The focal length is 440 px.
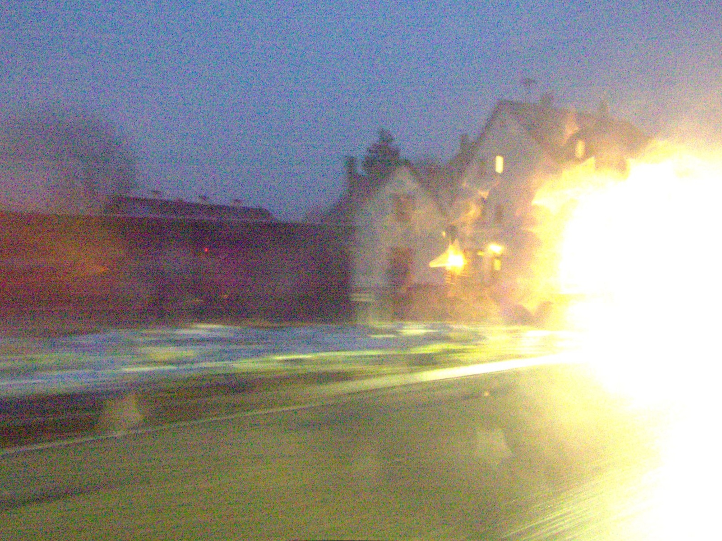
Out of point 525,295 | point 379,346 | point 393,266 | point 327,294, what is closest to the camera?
point 379,346

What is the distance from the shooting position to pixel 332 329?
11.5 meters

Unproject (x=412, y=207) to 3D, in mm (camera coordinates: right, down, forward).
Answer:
(3097, -3651, 27084)

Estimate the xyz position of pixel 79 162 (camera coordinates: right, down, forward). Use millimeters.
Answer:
(-18483, -6819, 28546)

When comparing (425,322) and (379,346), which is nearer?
(379,346)

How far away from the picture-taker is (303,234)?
25.4 m

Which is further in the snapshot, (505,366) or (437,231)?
(437,231)

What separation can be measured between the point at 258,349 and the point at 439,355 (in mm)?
3764

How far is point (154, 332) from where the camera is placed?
34.2 ft

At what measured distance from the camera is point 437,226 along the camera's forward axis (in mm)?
27688

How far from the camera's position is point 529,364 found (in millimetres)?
7843

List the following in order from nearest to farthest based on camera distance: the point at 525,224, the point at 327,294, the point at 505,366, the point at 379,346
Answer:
1. the point at 505,366
2. the point at 379,346
3. the point at 327,294
4. the point at 525,224

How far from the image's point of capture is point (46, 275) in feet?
77.4

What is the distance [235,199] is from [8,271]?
21.1 m

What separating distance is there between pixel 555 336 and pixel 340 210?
20.4 meters

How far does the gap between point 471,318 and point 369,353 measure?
6776 millimetres

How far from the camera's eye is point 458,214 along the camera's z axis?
41124mm

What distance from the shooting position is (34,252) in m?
23.3

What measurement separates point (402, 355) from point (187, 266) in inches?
751

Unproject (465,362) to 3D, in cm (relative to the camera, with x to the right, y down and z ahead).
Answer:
(174, 147, 745)

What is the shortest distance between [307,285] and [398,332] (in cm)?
1523

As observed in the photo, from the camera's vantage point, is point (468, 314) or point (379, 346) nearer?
point (379, 346)

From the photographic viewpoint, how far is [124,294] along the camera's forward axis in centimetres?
2246
